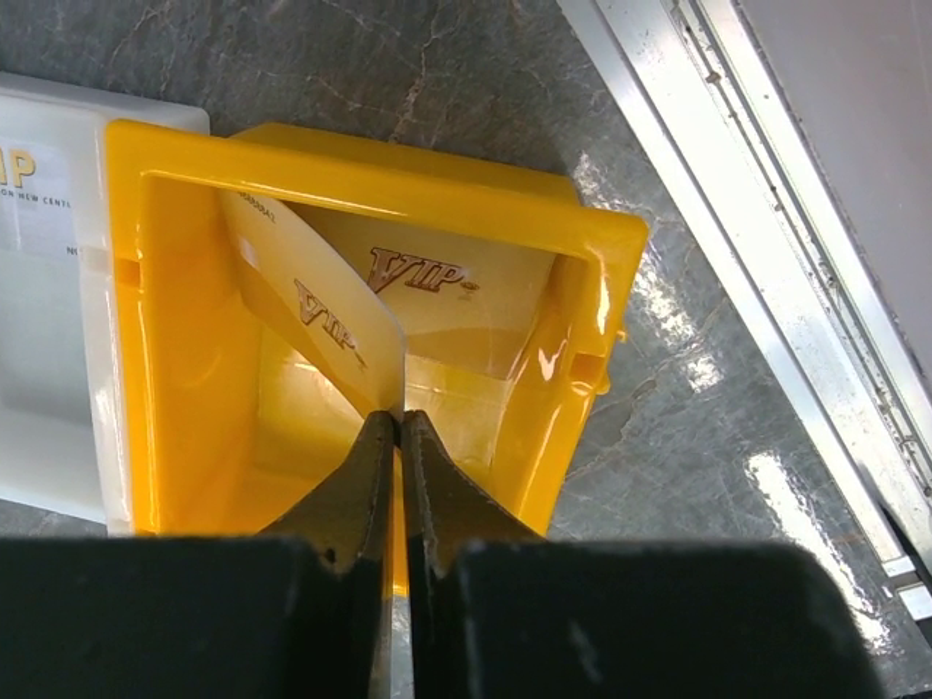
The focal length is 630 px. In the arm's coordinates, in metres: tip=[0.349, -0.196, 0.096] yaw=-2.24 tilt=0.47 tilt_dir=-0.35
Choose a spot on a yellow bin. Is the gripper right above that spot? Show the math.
Yellow bin: at (497, 265)
Spot straight below the gripper: (430, 332)
Offset right in the picture ≈ 0.020 m
Offset up in the picture ≈ 0.023 m
Picture right, in the arm's axes = (cos(yaw), sin(yaw)) = (cos(-2.24), sin(-2.24)) = (-0.620, -0.784)
Picture up, in the arm's axes = (-sin(yaw), cos(yaw)) = (0.784, -0.620)
Move = offset right × picture right + offset up × picture up = 0.020 × (-0.620, -0.784) + 0.023 × (0.784, -0.620) = (0.006, -0.030) m
Target = tip + move = (0.349, -0.196) + (0.006, -0.030) = (0.355, -0.226) m
Length of the move = √(0.006² + (-0.030)²) = 0.031 m
Lined up (within 0.02 m)? 0.031 ≥ 0.02, so no
